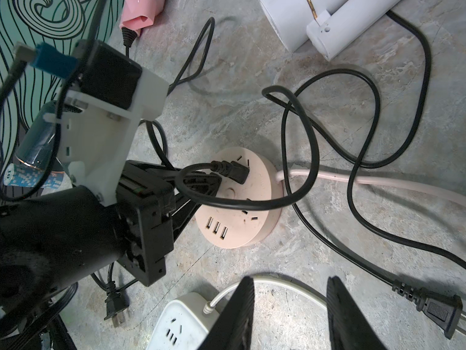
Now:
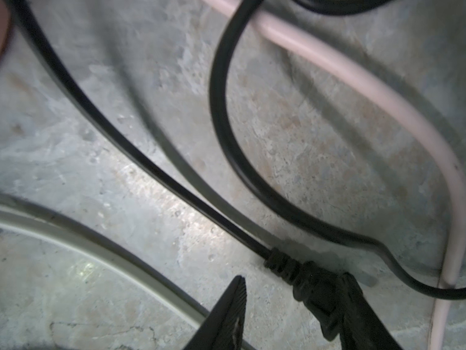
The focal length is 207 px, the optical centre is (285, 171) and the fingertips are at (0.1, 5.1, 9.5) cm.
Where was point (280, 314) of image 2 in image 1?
[420, 336]
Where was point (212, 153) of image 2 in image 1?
[350, 233]
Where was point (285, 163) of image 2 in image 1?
[384, 229]
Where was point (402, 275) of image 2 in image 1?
out of view
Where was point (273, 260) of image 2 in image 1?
[395, 285]
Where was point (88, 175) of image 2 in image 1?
[303, 256]
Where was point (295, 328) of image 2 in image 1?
[437, 349]
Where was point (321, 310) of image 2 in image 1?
[438, 318]
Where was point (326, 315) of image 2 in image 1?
[442, 321]
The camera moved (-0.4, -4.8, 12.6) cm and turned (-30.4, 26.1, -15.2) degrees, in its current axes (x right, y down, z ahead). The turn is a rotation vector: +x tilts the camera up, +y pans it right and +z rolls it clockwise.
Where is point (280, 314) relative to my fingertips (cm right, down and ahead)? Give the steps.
Same point in image 1: (420, 336)
Lens distortion: small
Corrected for the turn = (420, 336) rotated by (30.4, -26.1, 15.2) degrees = (275, 201)
Shift in y = 201 − 314 = -113 px
Pixels from centre = 201 − 171 = 30 px
Depth = (focal length × move down − pixels from centre × move ahead) / shift = (207 × (-4.8) − 30 × 12.6) / (-113) = (-993.6 − 378) / (-113) = -1371.6 / (-113) = 12.1 cm
Right of the camera ≈ -0.3 cm
Down from the camera ≈ 7.8 cm
Offset = (right, down, depth) − fingertips = (-0.3, 7.8, 12.1) − (0.1, 5.1, 9.5) = (-0.4, 2.7, 2.6) cm
Would closing now pinch that exact spot? no
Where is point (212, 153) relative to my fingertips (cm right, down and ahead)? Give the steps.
Same point in image 1: (350, 233)
Lens distortion: small, but non-square pixels can throw off triangulation
Depth by eye ≈ 9.1 cm
Right of the camera = (x − centre x) × depth / focal length = (212 − 285) × 9.1 / 207 = -3.2 cm
Down from the camera = (y − centre y) × depth / focal length = (153 − 171) × 9.1 / 207 = -0.8 cm
Offset = (right, down, depth) − fingertips = (-3.2, -0.8, 9.1) − (0.1, 5.1, 9.5) = (-3.3, -5.9, -0.4) cm
Would closing now pinch that exact spot? no
